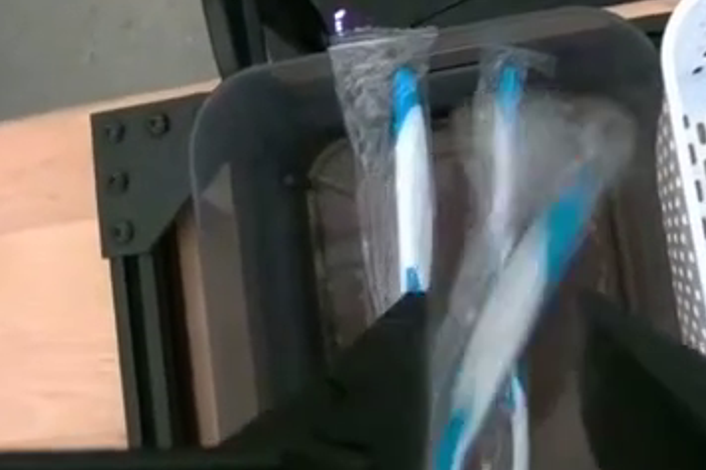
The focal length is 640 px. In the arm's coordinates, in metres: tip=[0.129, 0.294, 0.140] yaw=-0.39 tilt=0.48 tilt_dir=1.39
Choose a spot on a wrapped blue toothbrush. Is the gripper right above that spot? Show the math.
Wrapped blue toothbrush: at (530, 266)
Going straight down, the gripper lands at: (503, 296)
Offset right in the image ≈ 0.008 m
Offset up in the image ≈ 0.009 m
Image right, in the arm's axes = (cos(yaw), sin(yaw)) = (cos(-0.39), sin(-0.39)) = (0.925, -0.380)
Image up, in the arm's axes = (-sin(yaw), cos(yaw)) = (0.380, 0.925)
Move = offset right · image right + offset up · image up = 0.008 · (0.925, -0.380) + 0.009 · (0.380, 0.925) = (0.011, 0.005) m
Goal = tip + move = (0.129, 0.294) + (0.011, 0.005) = (0.140, 0.299) m
Distance to move = √(0.011² + 0.005²) = 0.012 m
Lined up (within 0.02 m)? 0.012 < 0.02, so yes
